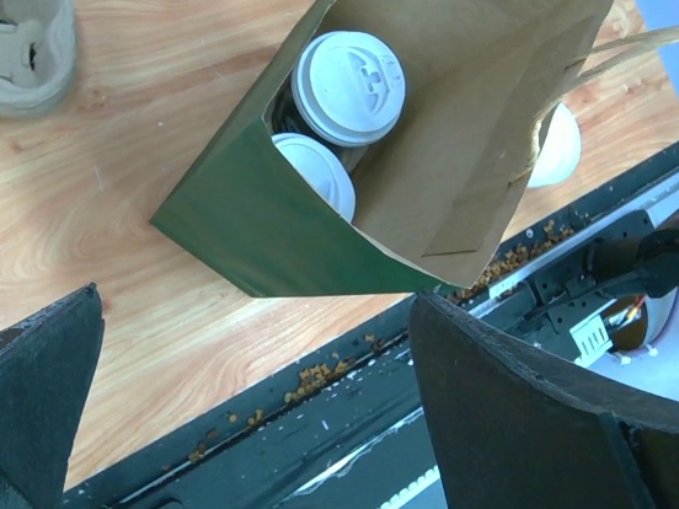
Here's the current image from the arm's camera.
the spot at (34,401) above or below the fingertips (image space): below
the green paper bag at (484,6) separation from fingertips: 29.3 centimeters
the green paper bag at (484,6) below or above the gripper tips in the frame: above
